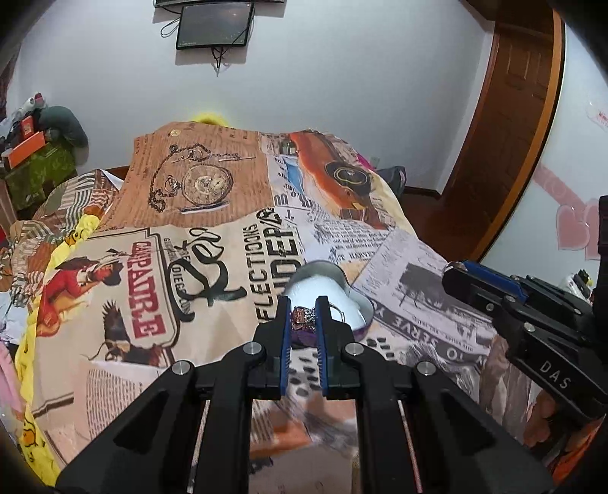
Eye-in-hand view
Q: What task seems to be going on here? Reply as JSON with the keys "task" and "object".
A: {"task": "moving a small item into or out of an open container with a gripper", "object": "small shiny item that looks like jewellery"}
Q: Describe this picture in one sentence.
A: A black gripper is held over a bed with a newspaper-print cover, with a small open container between its jaws' view, a dark screen on the wall behind and a brown door to the right.
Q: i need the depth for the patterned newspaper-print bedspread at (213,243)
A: It's 33.8 centimeters away.
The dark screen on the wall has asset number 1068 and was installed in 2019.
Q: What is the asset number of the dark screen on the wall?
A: Asset number 1068
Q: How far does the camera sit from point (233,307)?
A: 23.3 centimeters, roughly.
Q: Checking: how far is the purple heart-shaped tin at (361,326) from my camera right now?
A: 21.5 centimeters from the camera.
